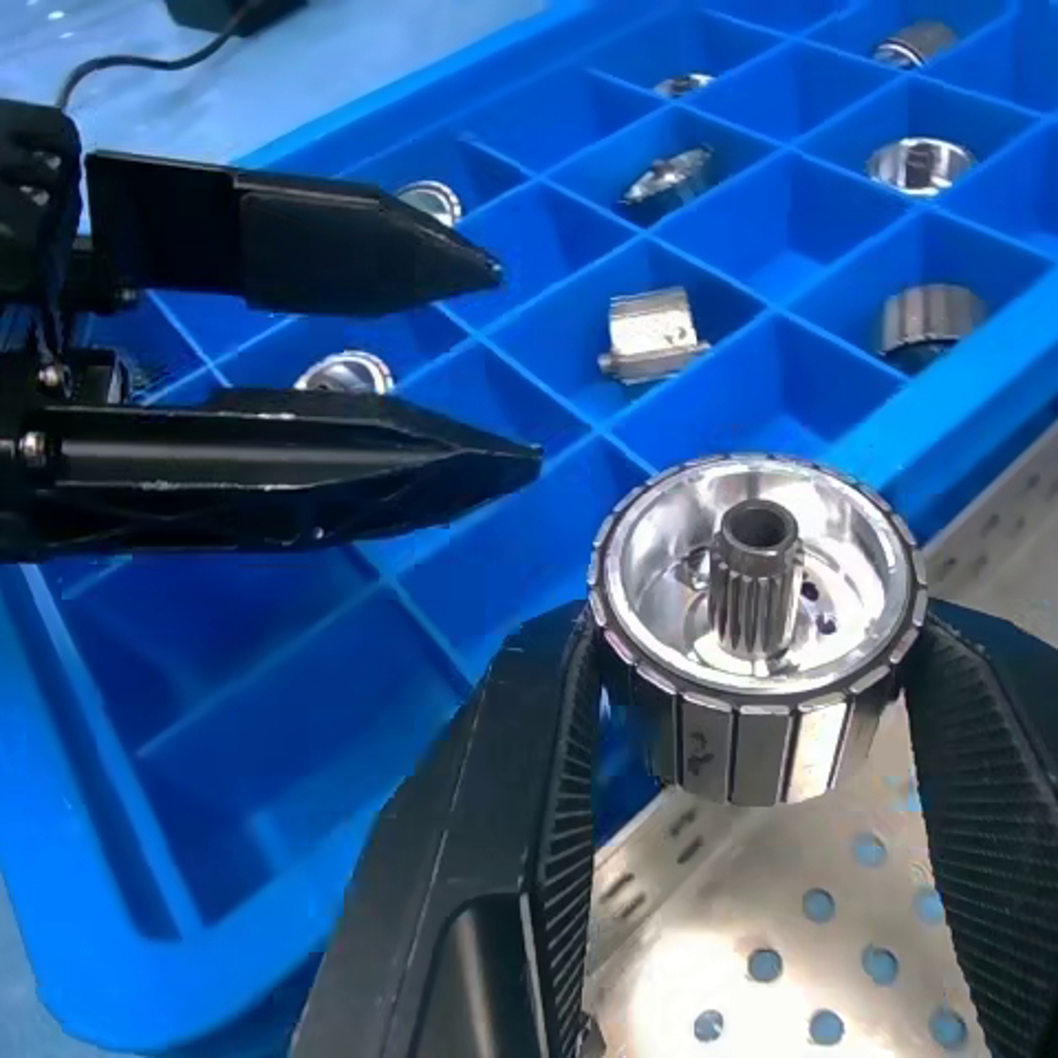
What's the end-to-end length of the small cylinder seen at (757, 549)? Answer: about 1.6 cm
